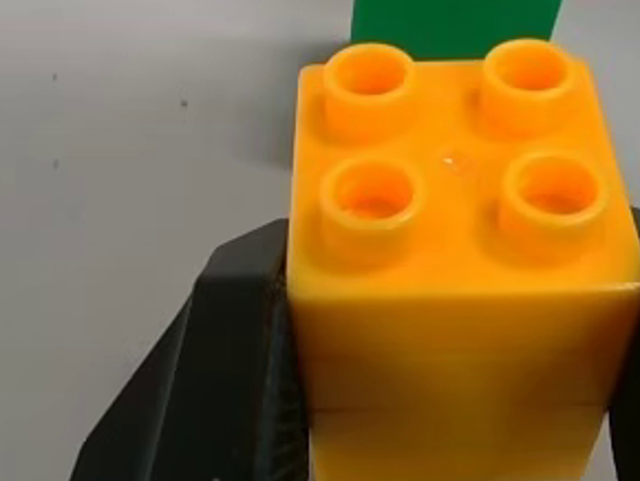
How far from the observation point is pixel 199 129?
0.509 feet

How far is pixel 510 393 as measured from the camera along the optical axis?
0.085 meters

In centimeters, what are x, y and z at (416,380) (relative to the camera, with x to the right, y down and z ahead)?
(0.9, 1.3, 8.4)

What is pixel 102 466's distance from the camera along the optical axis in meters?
0.066

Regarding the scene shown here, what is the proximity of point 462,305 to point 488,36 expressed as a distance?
3.00 inches

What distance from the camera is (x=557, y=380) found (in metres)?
0.084

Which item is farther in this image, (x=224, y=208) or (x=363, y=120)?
(x=224, y=208)

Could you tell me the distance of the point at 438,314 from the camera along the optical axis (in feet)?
0.250

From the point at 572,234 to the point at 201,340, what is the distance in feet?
0.107

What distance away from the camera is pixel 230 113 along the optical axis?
0.159 metres

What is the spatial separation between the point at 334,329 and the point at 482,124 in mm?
27

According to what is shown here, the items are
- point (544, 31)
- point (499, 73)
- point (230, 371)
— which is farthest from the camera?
point (544, 31)

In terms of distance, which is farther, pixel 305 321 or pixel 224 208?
pixel 224 208

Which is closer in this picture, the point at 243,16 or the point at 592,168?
the point at 592,168

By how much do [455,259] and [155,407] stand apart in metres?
0.028

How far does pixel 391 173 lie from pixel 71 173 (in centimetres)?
8.0

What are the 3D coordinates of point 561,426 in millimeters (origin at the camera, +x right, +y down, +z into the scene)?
(25, 19, 90)

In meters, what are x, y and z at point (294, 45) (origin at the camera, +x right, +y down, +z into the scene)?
(-0.005, -0.039, 0.174)

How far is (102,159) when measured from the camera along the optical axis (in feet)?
0.485

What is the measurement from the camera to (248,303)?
75 mm

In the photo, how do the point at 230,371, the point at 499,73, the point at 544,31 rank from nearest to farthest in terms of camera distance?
the point at 230,371 < the point at 499,73 < the point at 544,31

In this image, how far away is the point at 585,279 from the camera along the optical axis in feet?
0.245
